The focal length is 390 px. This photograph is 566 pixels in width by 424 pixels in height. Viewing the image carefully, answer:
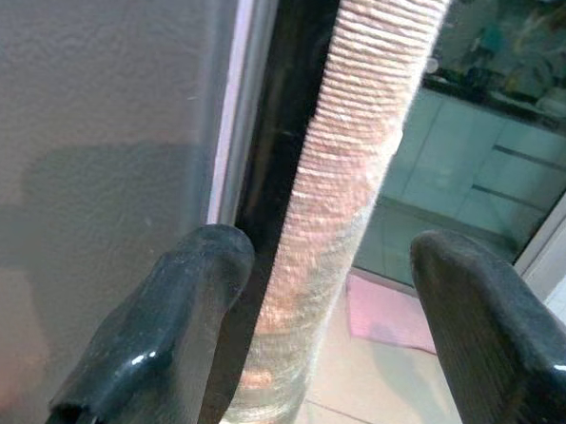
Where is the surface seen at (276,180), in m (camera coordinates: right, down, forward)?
(-0.002, -0.008, 0.093)

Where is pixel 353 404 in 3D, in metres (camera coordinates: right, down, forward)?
(0.169, 0.463, 0.931)

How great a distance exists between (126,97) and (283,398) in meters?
0.11

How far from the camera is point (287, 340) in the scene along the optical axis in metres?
0.12

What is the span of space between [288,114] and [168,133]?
1.40 inches

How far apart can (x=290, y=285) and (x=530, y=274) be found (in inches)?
48.32

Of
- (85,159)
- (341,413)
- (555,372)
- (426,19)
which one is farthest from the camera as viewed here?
(341,413)

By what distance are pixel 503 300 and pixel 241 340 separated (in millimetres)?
81

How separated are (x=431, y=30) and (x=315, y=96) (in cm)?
2.7

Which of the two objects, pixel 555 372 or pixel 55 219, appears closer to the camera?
pixel 555 372

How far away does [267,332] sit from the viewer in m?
0.12

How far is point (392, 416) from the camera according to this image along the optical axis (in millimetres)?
927

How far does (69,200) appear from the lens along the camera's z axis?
114 millimetres

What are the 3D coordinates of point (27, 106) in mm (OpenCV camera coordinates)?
(-66, -27, 101)

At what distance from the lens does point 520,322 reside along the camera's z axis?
60 mm

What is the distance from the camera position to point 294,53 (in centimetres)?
7.8

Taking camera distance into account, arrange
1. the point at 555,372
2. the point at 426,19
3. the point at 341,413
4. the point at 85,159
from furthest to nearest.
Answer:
the point at 341,413 → the point at 85,159 → the point at 426,19 → the point at 555,372

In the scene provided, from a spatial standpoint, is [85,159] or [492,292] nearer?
[492,292]

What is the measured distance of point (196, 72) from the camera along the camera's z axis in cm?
9.3

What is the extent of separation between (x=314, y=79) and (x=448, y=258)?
0.156 ft

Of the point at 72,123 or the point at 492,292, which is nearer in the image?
the point at 492,292

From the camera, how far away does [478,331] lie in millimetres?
69

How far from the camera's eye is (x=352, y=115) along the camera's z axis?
0.274 ft
